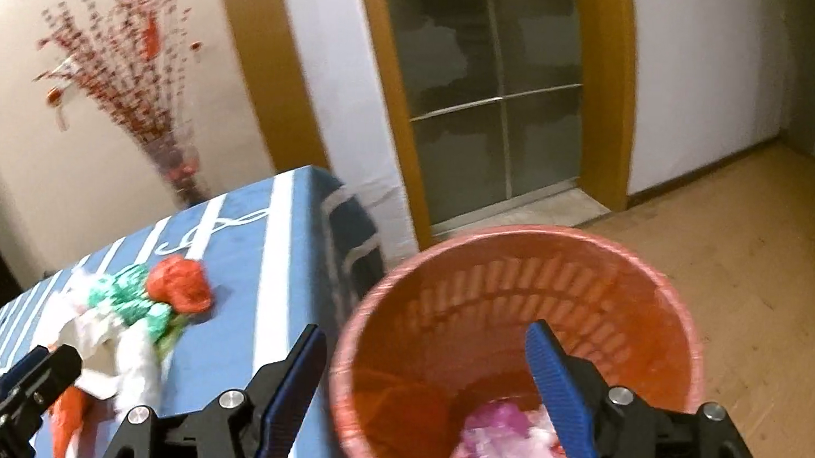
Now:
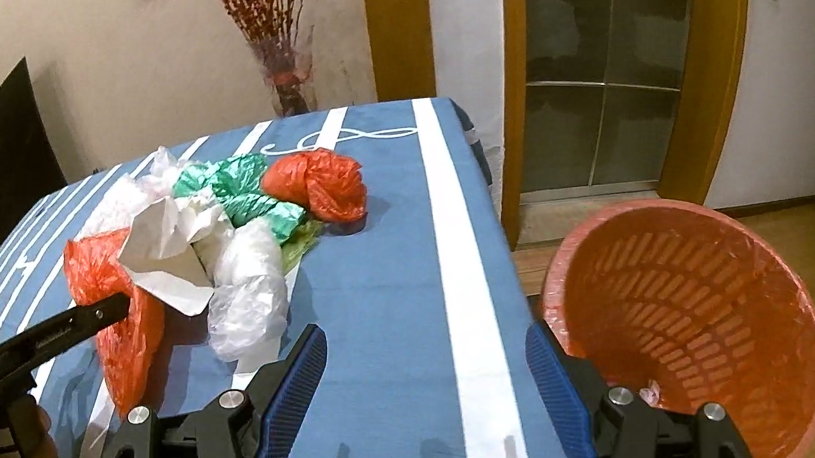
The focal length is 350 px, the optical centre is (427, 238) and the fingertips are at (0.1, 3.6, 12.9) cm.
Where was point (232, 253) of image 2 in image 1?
[120, 352]
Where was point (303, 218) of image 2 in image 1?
[173, 313]
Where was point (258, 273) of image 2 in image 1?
[134, 364]
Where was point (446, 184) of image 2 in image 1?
[278, 263]
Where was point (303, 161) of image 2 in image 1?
[165, 268]
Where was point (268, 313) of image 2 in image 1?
[141, 392]
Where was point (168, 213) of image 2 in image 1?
[77, 329]
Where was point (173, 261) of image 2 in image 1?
[89, 360]
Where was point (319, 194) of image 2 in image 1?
[177, 294]
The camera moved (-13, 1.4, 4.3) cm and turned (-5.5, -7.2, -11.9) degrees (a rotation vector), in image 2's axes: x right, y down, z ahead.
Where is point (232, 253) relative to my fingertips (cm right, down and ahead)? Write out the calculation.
Same point in image 1: (120, 352)
Lens distortion: too large to triangulate
Depth ~ 20.4 cm
Right of the camera ~ -12.8 cm
Down from the camera ~ 1.0 cm
Offset = (right, down, depth) - fingertips = (-12.8, 1.0, 20.4) - (0.1, 3.6, 12.9) = (-12.9, -2.6, 7.5) cm
Between the fingers? no
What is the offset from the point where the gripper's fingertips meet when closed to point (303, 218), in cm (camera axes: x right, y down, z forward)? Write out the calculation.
Same point in image 1: (173, 313)
Lens distortion: too large to triangulate
Depth ~ 27.2 cm
Right of the camera ~ -10.1 cm
Down from the camera ~ -1.6 cm
Offset = (right, down, depth) - fingertips = (-10.1, -1.6, 27.2) - (0.1, 3.6, 12.9) = (-10.2, -5.2, 14.3) cm
Between the fingers? no
